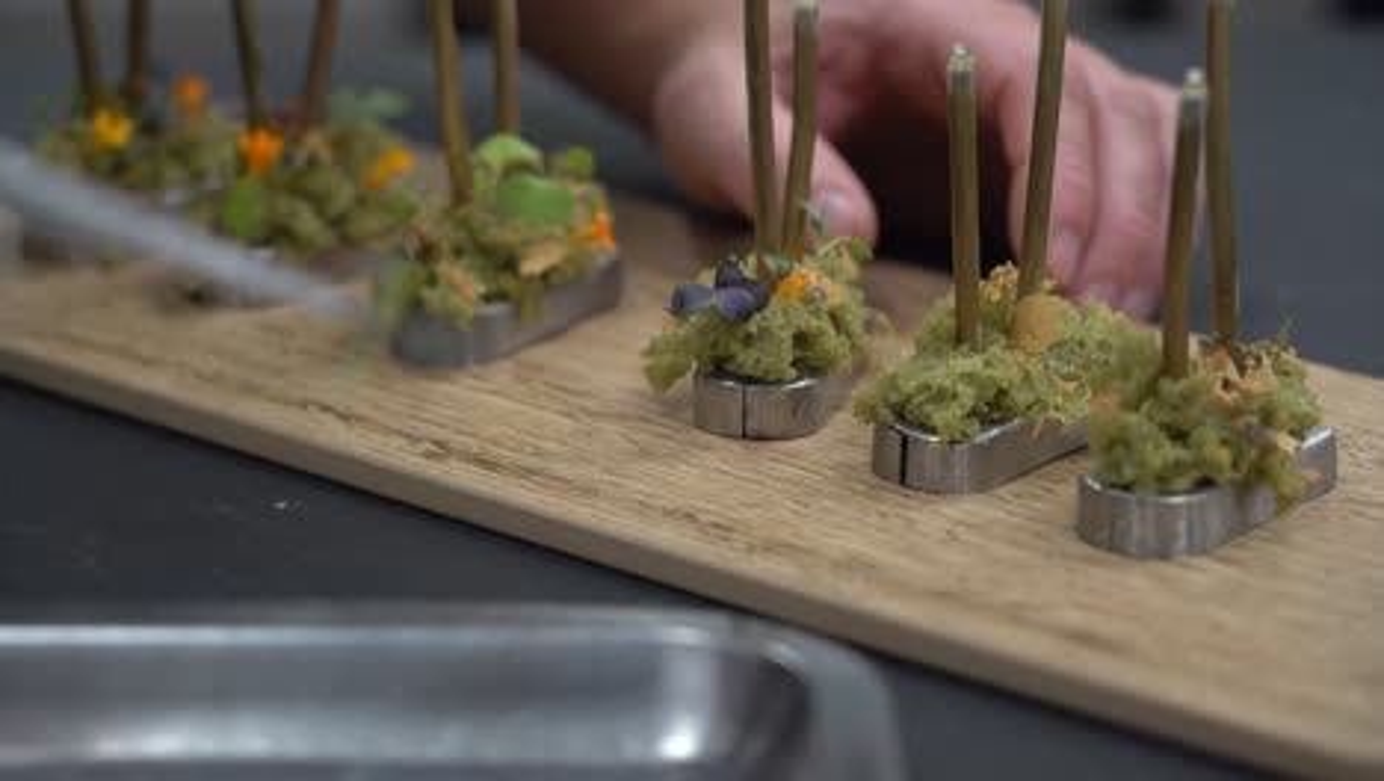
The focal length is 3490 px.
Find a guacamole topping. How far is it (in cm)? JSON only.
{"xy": [1006, 365], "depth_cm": 77.7}
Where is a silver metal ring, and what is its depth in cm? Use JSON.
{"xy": [1193, 510], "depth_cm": 72.9}
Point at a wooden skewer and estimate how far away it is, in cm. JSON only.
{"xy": [1184, 229], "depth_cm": 72.8}
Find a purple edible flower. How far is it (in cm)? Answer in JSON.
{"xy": [723, 294], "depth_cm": 80.3}
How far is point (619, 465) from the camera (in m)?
0.791
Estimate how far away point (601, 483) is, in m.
0.778
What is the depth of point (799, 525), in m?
0.754
